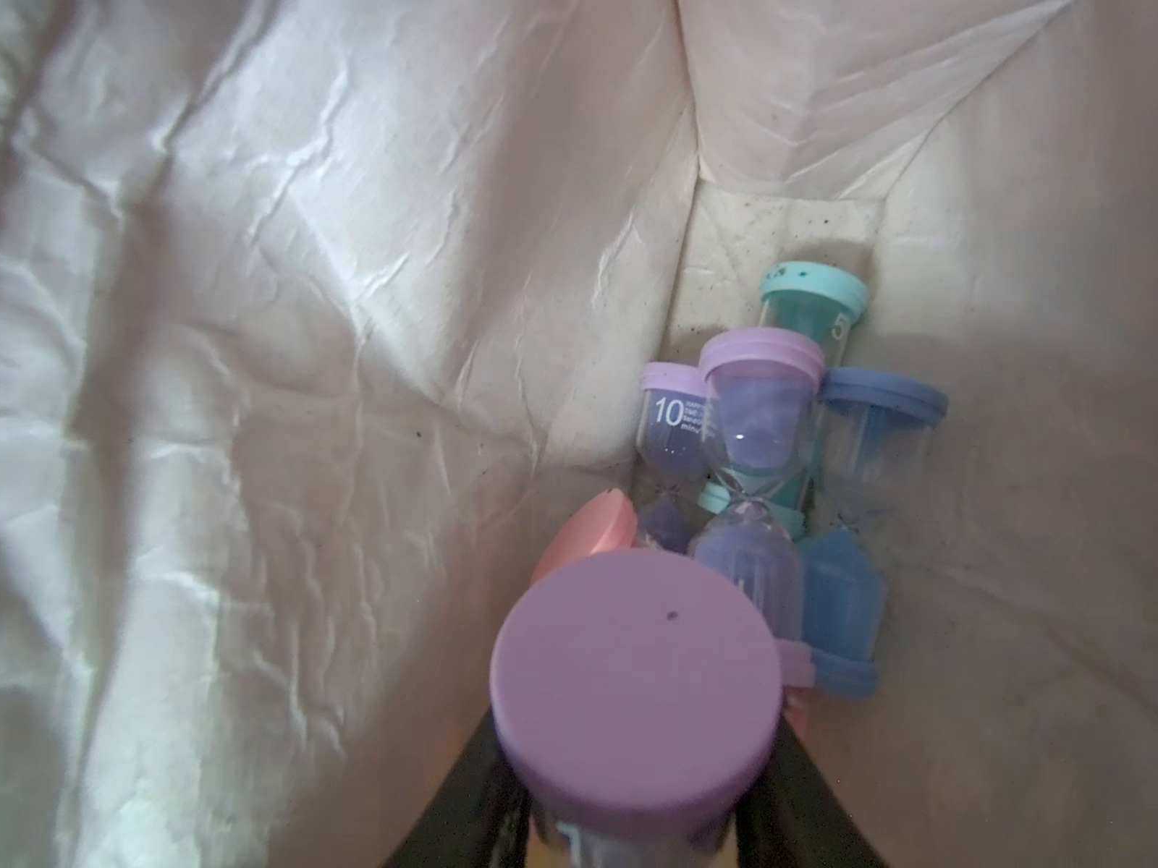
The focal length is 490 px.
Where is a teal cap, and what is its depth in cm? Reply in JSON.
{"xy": [813, 278], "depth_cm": 18.5}
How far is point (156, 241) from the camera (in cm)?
7.4
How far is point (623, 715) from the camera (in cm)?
7.5
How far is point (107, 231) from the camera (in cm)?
6.9
